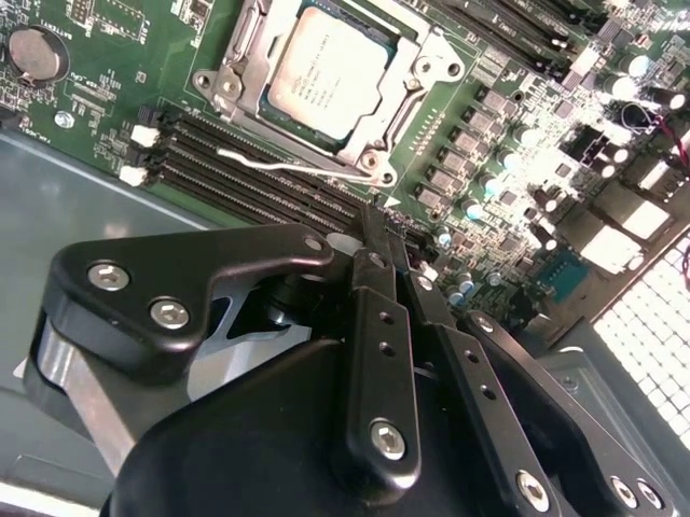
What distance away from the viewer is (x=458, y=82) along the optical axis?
18.6 centimetres

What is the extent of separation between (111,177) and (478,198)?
18.2 centimetres

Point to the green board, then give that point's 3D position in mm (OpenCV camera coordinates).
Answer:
(98, 97), at (-111, -72, 191)

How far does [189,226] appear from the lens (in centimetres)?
21.3

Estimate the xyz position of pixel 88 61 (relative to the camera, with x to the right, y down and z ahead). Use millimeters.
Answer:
(-111, -85, 184)

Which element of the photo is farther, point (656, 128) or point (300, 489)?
point (656, 128)

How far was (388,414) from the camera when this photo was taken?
68 millimetres

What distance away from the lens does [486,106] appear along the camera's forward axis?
186mm

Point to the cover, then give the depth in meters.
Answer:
[426, 59], 0.176 meters

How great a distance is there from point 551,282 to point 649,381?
73mm

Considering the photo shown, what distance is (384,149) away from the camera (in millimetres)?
197

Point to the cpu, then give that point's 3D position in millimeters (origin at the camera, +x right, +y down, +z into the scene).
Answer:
(326, 73), at (-7, -76, 178)

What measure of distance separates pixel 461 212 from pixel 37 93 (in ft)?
0.680

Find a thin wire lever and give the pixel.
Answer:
[295, 167]

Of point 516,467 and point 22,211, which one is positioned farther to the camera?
point 22,211

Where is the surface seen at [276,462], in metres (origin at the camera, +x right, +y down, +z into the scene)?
(-0.009, 0.029, 0.060)

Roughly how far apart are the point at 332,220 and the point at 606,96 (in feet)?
0.449

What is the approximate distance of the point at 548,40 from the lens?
0.569 feet

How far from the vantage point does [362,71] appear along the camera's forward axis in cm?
17.7

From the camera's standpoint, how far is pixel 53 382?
0.244ft

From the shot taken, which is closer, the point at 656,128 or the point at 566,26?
the point at 566,26
